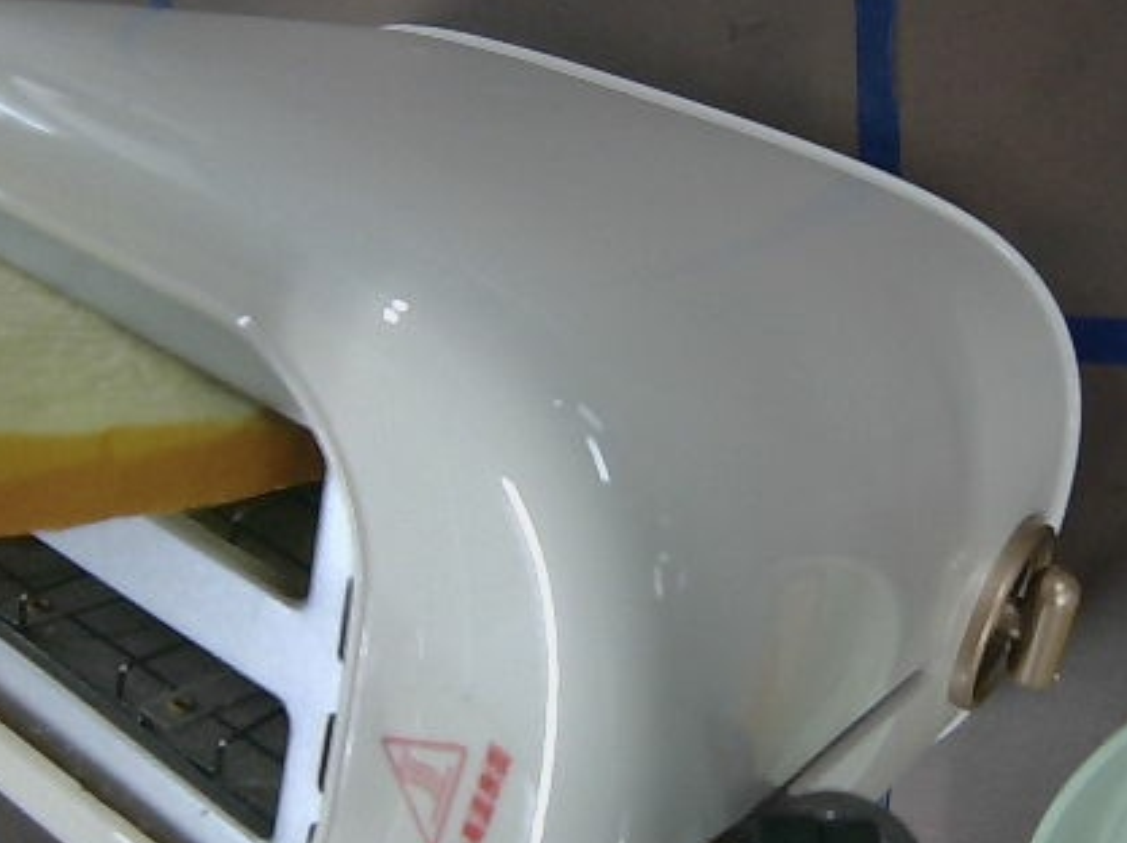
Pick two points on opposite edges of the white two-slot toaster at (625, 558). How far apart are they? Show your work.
True size ≈ 16.5 cm
Endpoints: (43, 530), (1058, 579)
Size in pixels = sqrt((1058 - 43)^2 + (579 - 530)^2) = 1016 px
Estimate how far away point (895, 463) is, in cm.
18.5
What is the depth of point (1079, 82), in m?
0.255
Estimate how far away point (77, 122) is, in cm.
17.8
